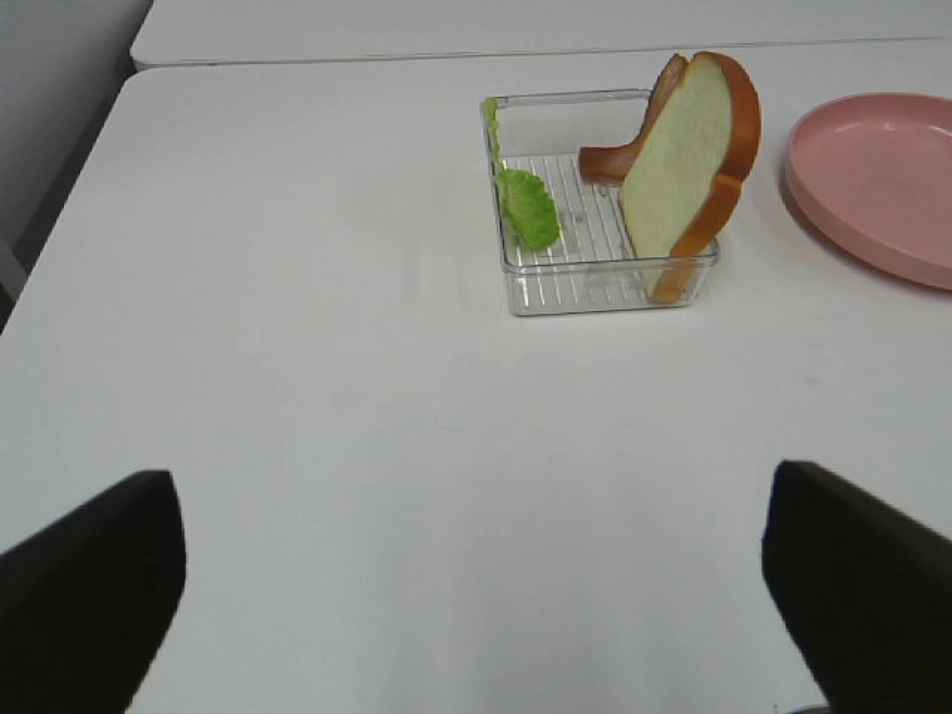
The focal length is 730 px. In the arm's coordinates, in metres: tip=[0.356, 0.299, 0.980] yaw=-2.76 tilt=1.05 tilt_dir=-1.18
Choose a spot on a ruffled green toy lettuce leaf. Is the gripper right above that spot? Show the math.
Ruffled green toy lettuce leaf: at (527, 207)
Spot straight below the gripper: below the picture
Offset right in the picture ≈ 0.039 m
Offset up in the picture ≈ 0.337 m
Picture right, in the arm's axes = (cos(yaw), sin(yaw)) = (cos(-2.76), sin(-2.76)) = (-0.928, -0.372)
Picture up, in the arm's axes = (-sin(yaw), cos(yaw)) = (0.372, -0.928)
Move = offset right × picture right + offset up × picture up = 0.039 × (-0.928, -0.372) + 0.337 × (0.372, -0.928) = (0.089, -0.327) m
New position = tip + move = (0.356, 0.299) + (0.089, -0.327) = (0.445, -0.028) m
Length of the move = √(0.089² + (-0.327)²) = 0.339 m
Lined up (within 0.02 m)? 0.339 ≥ 0.02, so no
